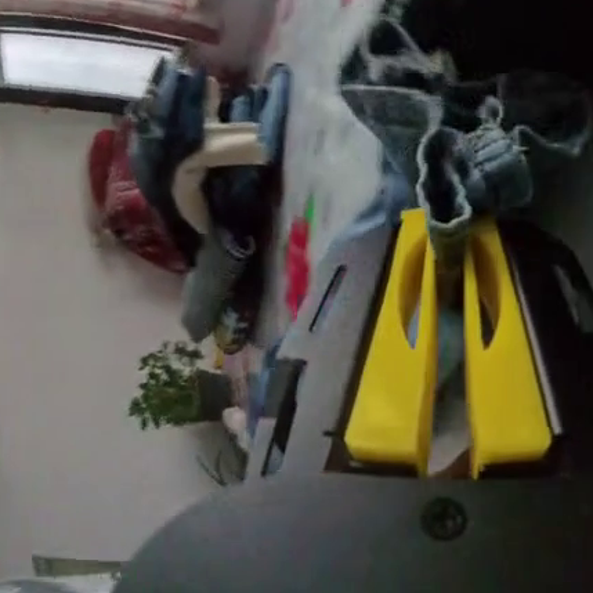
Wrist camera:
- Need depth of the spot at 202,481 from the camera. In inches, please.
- 78.6 in.
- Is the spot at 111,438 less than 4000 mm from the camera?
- Yes.
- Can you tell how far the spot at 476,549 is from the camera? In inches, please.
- 1.7 in.
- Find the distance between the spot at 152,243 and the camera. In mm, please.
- 2215 mm.
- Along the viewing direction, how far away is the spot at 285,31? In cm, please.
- 116.8 cm.
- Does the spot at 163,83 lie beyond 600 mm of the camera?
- Yes.
